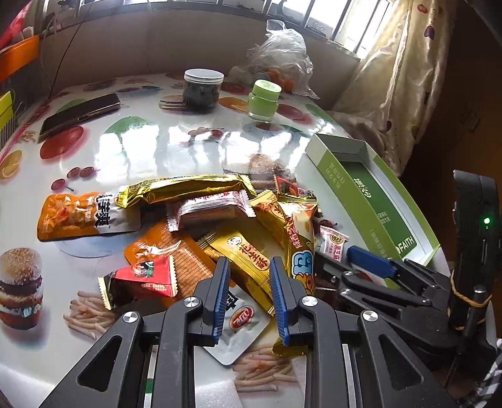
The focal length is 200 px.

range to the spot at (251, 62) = 0.425 meters
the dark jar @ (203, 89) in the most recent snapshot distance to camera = 0.299 meters
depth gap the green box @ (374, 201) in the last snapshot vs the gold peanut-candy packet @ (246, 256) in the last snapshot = 0.128 meters
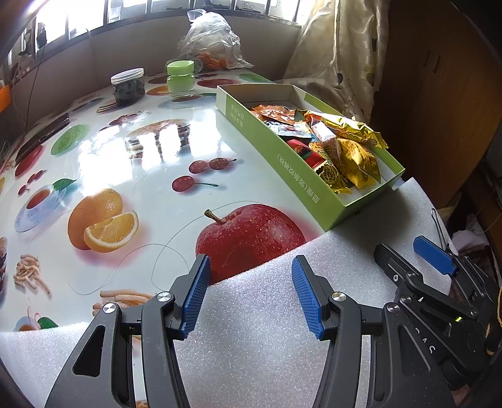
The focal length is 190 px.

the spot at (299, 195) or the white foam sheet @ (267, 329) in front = the white foam sheet @ (267, 329)
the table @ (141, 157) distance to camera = 0.181 meters
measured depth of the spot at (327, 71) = 0.558 meters
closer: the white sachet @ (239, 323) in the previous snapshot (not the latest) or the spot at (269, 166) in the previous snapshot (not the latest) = the white sachet @ (239, 323) in the previous snapshot (not the latest)
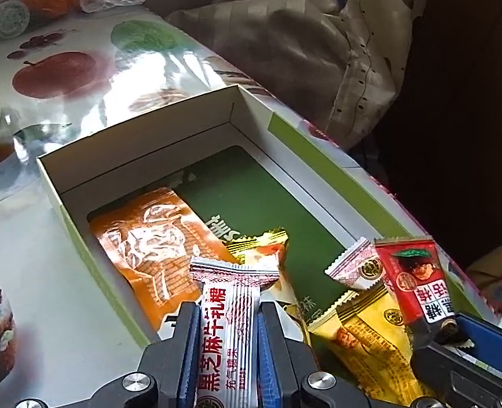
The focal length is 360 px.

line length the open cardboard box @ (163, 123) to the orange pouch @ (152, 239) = 0.082 meters
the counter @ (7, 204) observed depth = 0.186 meters
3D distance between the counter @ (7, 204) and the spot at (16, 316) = 0.077 meters
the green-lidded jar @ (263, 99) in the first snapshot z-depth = 0.313 meters
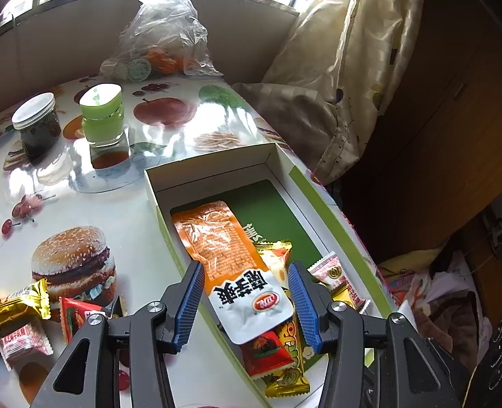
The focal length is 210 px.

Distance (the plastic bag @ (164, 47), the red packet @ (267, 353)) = 0.439 meters
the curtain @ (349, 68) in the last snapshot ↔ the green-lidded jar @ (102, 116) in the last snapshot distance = 0.547 meters
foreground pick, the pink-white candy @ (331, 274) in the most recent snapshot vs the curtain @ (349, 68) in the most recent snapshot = the pink-white candy
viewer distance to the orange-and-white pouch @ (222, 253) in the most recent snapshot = 0.159 meters
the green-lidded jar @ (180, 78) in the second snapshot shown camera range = 0.272 meters
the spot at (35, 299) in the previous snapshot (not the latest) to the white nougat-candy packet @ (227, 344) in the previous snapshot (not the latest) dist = 0.115 meters
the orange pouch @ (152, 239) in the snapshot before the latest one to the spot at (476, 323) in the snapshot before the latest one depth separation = 0.043 meters
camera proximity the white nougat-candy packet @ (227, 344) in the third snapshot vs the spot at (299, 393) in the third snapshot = the spot at (299, 393) in the third snapshot
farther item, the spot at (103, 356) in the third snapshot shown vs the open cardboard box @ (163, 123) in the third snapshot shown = the open cardboard box @ (163, 123) in the third snapshot shown
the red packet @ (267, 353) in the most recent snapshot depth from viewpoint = 0.118 meters
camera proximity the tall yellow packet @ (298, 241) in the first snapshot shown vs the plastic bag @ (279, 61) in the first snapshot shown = the tall yellow packet
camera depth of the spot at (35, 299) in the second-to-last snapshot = 0.156 meters
